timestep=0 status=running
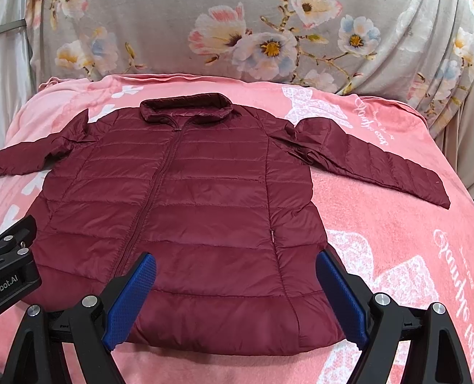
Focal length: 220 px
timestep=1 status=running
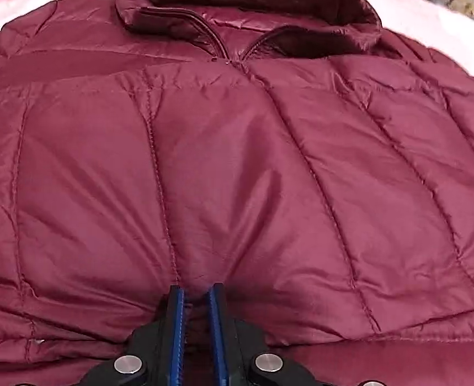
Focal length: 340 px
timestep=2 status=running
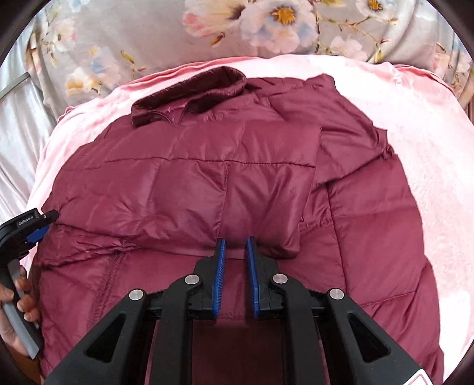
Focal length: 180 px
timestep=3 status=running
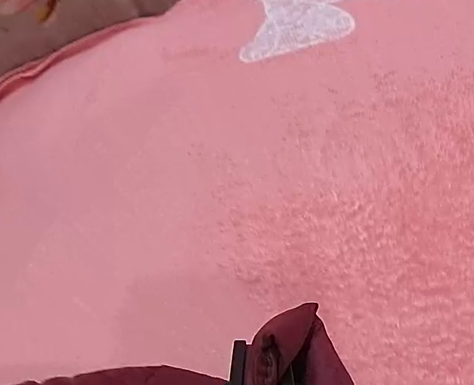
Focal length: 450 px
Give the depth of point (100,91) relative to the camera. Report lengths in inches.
17.9

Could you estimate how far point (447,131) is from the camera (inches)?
8.5

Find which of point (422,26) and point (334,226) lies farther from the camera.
point (422,26)

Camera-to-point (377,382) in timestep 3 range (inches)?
5.3

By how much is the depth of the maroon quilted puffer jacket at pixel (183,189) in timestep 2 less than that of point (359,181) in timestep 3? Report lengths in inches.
3.6

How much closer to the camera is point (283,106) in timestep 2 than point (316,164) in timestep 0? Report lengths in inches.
9.9

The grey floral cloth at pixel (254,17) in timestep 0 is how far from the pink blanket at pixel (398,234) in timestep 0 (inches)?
26.1

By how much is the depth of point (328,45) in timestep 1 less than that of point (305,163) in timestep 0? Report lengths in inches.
6.8

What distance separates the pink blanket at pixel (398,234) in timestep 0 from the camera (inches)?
11.7

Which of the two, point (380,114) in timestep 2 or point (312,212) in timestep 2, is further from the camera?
point (380,114) in timestep 2

